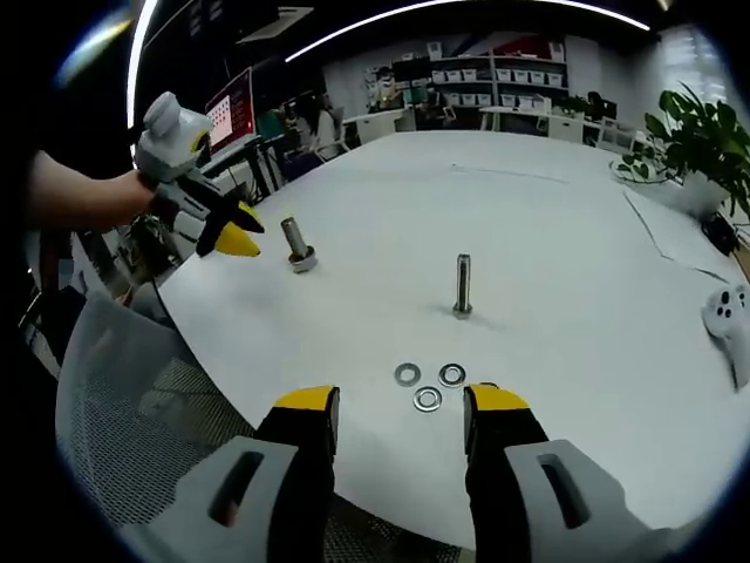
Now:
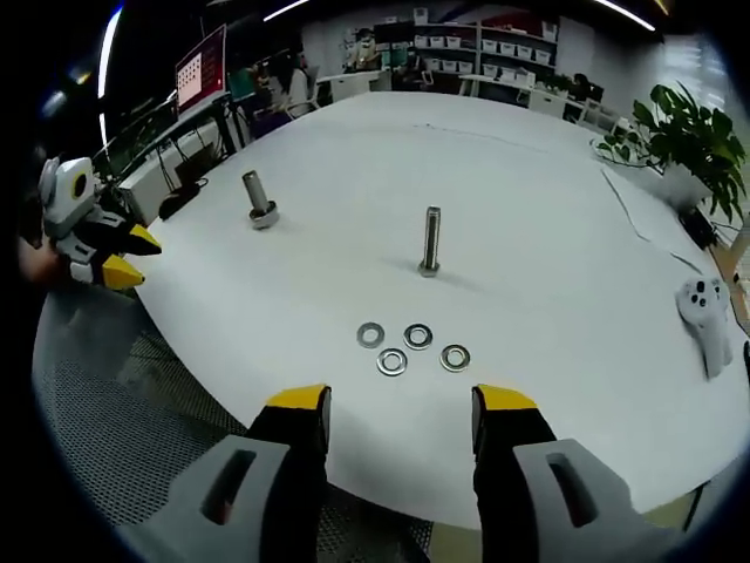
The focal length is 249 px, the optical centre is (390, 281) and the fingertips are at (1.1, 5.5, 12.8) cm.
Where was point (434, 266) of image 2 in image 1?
[466, 309]
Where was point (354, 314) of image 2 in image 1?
[390, 355]
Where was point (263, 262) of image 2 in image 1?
[303, 305]
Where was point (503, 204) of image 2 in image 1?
[530, 242]
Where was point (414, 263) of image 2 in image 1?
[447, 306]
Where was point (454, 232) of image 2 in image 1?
[484, 275]
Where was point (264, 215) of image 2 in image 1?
[303, 259]
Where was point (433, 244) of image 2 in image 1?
[464, 288]
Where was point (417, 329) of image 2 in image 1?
[452, 368]
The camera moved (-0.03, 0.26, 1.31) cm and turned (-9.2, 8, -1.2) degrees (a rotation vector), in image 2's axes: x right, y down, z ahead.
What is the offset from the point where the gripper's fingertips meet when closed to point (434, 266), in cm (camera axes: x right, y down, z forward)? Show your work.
Same point in image 1: (466, 309)
Lens distortion: small
Corrected for the turn = (466, 309) rotated by (9.2, -8, 1.2) degrees = (429, 270)
Disparity in x = 429 − 434 = -5 px, too small to triangulate
Depth ≈ 19.7 cm
Right of the camera = (x − centre x) × depth ÷ focal length = (434 − 390) × 19.7 ÷ 249 = 3.5 cm
Down from the camera = (y − centre y) × depth ÷ focal length = (266 − 281) × 19.7 ÷ 249 = -1.2 cm
From the fingertips = (right, down, depth) − fingertips = (3.5, -1.2, 19.7) − (1.1, 5.5, 12.8) = (2.4, -6.7, 6.9) cm
Between the fingers? no
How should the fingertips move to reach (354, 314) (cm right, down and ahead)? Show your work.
Same point in image 1: (390, 355)
Lens distortion: small
Corrected for the turn = (390, 355) rotated by (9.2, -8, 1.2) degrees = (354, 313)
Disparity in y = 313 − 314 = -1 px, too small to triangulate
Depth ≈ 18.1 cm
Right of the camera = (x − centre x) × depth ÷ focal length = (354 − 390) × 18.1 ÷ 249 = -2.6 cm
Down from the camera = (y − centre y) × depth ÷ focal length = (314 − 281) × 18.1 ÷ 249 = 2.4 cm
From the fingertips = (right, down, depth) − fingertips = (-2.6, 2.4, 18.1) − (1.1, 5.5, 12.8) = (-3.7, -3.1, 5.3) cm
Between the fingers? no
